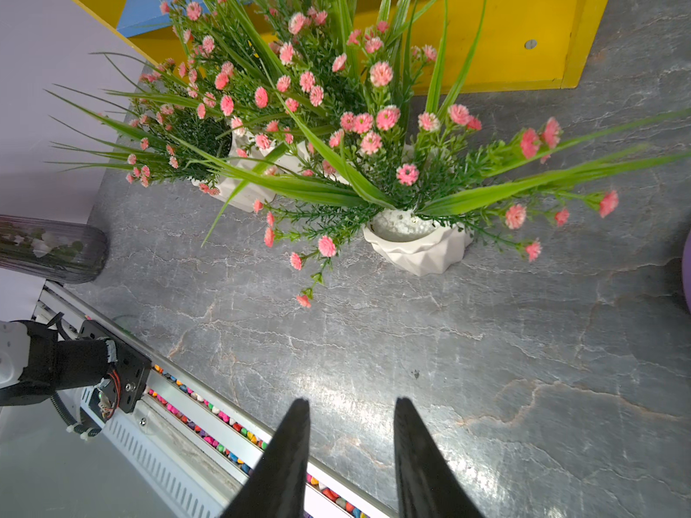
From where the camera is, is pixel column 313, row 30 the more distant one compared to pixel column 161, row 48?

no

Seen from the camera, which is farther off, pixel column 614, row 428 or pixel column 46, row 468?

pixel column 46, row 468

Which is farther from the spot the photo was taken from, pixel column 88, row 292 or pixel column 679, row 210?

pixel column 88, row 292

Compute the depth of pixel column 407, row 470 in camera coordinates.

7.6 centimeters

